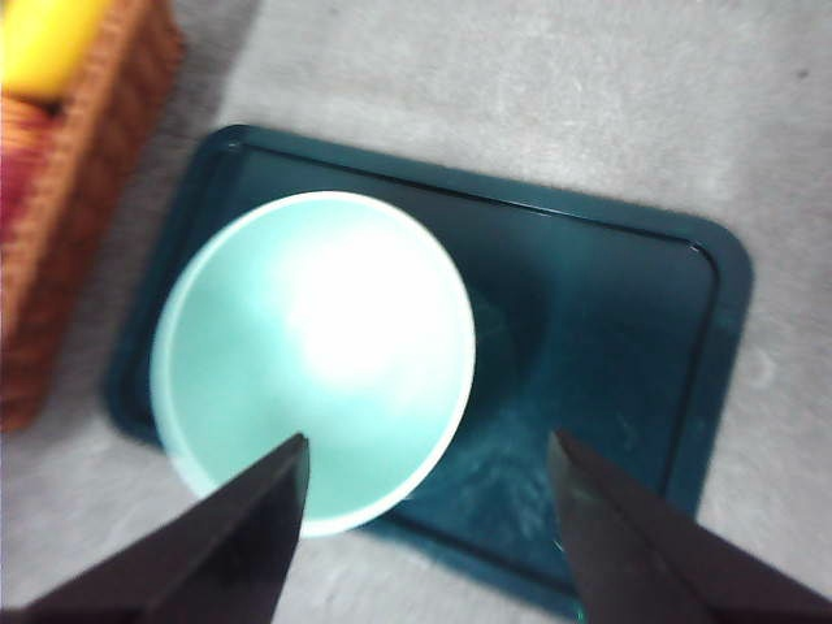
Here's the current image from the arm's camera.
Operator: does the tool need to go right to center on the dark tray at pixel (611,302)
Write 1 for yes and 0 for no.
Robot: 1
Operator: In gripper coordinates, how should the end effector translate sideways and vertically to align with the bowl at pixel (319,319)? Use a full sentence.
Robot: It's 5.0 cm to the left and 2.9 cm down in the gripper's frame.
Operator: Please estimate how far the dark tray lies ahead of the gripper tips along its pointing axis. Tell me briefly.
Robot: Roughly 12.2 cm.
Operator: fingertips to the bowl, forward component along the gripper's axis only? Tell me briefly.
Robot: 14.5 cm more.
